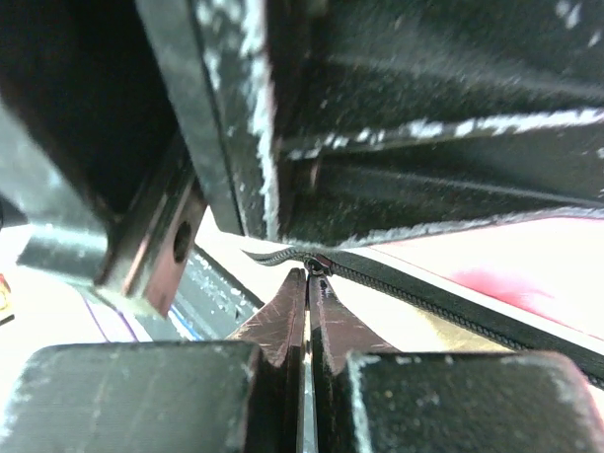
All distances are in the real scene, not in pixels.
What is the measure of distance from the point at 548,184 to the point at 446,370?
0.04 metres

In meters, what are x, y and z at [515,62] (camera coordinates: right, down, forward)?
(0.025, -0.019, 0.045)

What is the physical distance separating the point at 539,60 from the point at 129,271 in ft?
0.18

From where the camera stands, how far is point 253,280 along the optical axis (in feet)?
0.73

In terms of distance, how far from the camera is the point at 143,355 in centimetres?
3.3

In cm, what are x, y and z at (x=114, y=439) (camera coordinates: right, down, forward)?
(-1.4, 1.6, 2.9)

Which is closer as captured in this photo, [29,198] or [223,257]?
[29,198]

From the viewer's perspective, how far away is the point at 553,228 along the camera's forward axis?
0.380 feet

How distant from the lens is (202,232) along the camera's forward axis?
24.9 cm

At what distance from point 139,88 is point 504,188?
0.06 meters

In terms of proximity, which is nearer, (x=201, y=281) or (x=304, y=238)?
(x=304, y=238)

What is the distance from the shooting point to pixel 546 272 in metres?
0.12

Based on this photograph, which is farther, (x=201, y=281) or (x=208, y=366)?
(x=201, y=281)

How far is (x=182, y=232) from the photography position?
0.06 meters

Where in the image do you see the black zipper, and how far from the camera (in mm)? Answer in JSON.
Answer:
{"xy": [432, 297], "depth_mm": 141}

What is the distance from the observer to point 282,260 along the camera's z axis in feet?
0.66

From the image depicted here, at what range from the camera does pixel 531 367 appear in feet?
0.10
